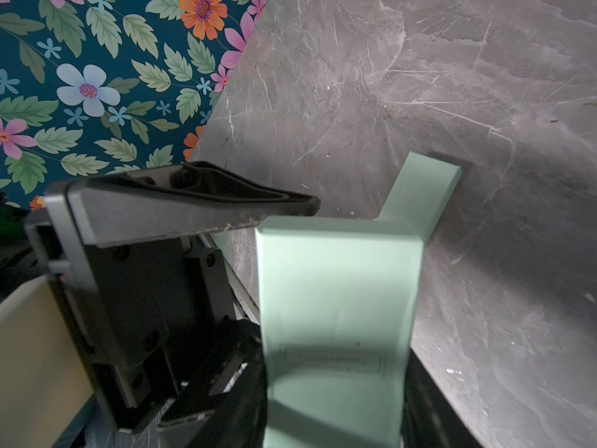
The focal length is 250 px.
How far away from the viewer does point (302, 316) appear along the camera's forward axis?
0.081 m

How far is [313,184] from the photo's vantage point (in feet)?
1.158

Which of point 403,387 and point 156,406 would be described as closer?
point 403,387

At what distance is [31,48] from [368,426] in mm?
696

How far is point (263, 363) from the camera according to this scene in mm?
91

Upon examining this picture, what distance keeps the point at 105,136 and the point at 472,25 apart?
682 mm

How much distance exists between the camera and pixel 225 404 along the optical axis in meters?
0.071

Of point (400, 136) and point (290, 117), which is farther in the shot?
point (290, 117)

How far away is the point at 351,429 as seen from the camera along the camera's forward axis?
0.276ft

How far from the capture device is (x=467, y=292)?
21.0cm

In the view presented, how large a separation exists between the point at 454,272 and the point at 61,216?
26.0 centimetres

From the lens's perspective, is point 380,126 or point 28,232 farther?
point 380,126

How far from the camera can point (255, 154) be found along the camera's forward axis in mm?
455

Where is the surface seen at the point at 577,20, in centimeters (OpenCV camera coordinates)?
(24.6, -16.8, 19.2)

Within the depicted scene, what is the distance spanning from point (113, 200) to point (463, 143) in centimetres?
27.7

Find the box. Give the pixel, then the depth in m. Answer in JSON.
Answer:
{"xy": [338, 302], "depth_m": 0.078}

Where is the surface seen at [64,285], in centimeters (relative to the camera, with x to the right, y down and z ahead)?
(-9.0, 2.2, 10.9)

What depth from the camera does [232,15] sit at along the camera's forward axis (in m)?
0.574
